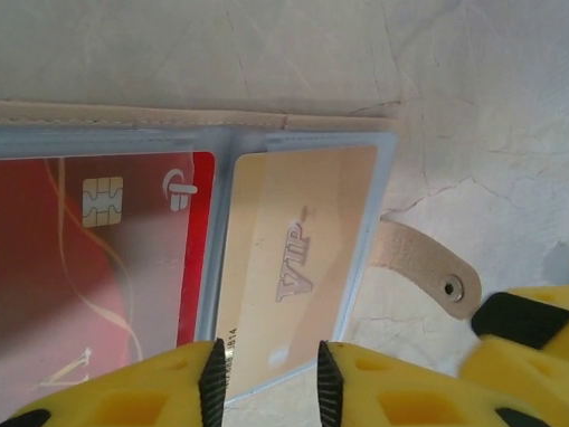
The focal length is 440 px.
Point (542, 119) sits 25.1 cm from the camera.
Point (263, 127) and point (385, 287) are 11.9 cm apart.
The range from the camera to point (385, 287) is 20.9 cm.
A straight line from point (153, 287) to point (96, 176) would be 3.3 cm long.
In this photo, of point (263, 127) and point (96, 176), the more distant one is point (263, 127).
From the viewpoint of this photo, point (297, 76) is 12.4 cm away.
